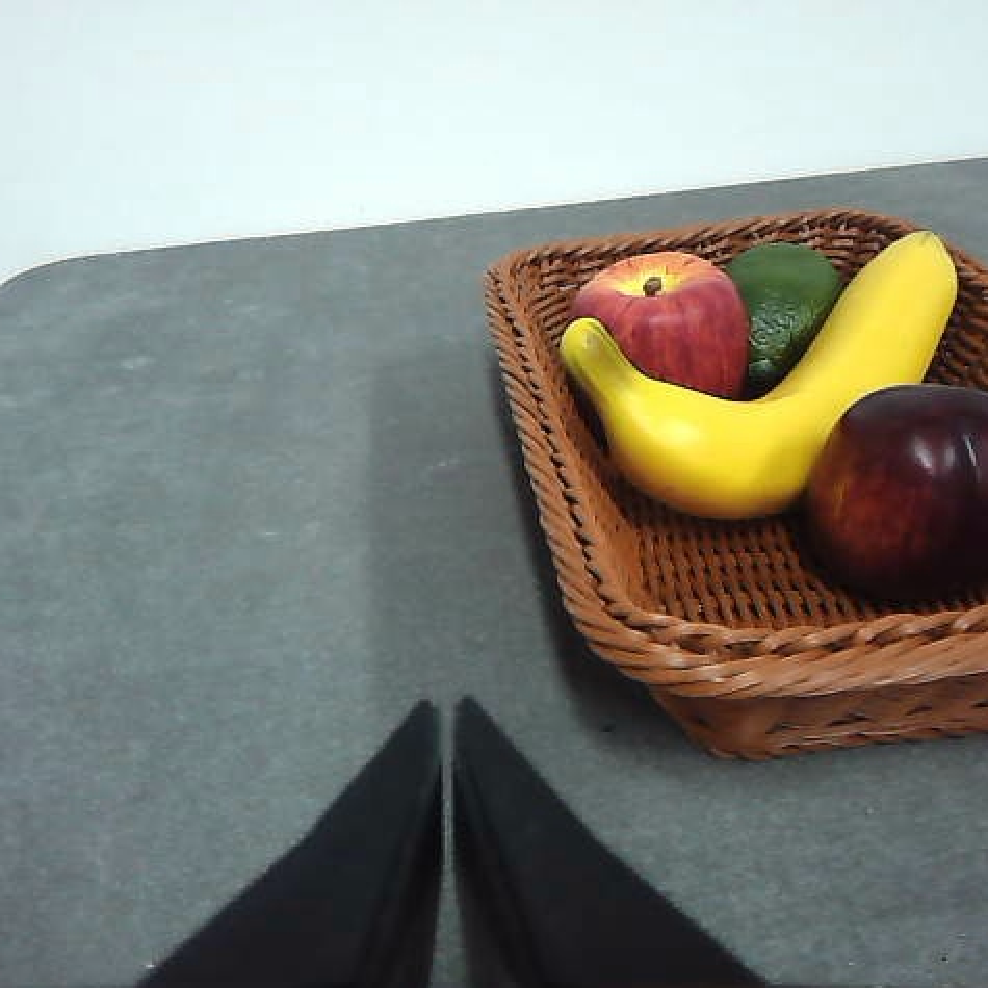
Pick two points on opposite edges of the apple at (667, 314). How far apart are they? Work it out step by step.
Actual size ≈ 6.4 cm
Endpoints: (581, 289), (747, 337)
Size in pixels = sqrt((747 - 581)^2 + (337 - 289)^2) = 173 px
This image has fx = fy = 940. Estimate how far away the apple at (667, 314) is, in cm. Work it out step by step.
Depth = focal length * actual size / size in pixels = 940 * 6.4 / 173 = 34.8 cm
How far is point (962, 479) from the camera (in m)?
0.258
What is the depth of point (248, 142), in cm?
66.5
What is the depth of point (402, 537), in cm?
36.1
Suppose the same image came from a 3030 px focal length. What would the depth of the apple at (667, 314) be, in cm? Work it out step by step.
Depth = focal length * actual size / size in pixels = 3030 * 6.4 / 173 = 112.1 cm
